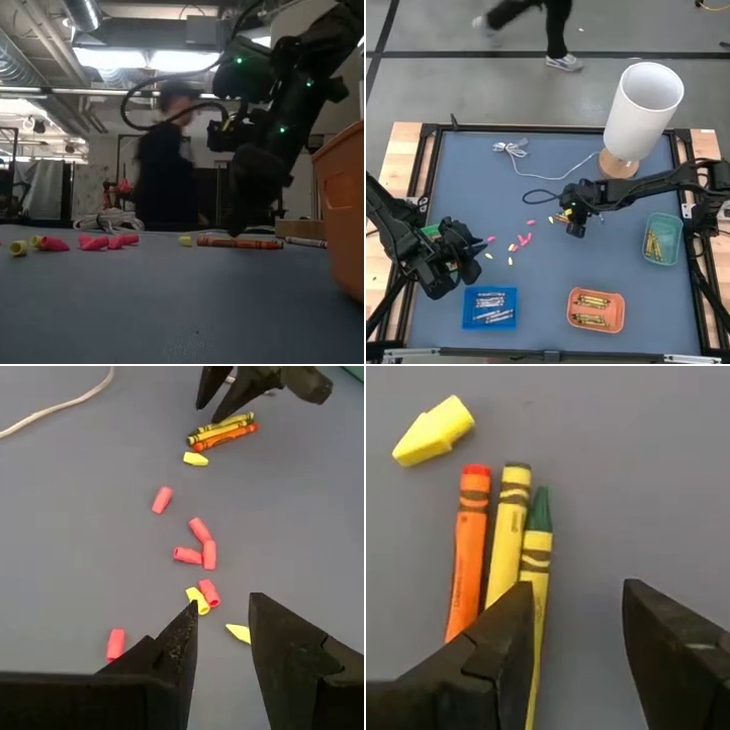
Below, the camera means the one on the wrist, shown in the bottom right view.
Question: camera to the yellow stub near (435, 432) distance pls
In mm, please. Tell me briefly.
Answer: The yellow stub near (435, 432) lies at roughly 121 millimeters from the camera.

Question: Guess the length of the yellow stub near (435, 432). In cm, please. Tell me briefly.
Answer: From one end to the other, the yellow stub near (435, 432) is roughly 2.6 centimeters.

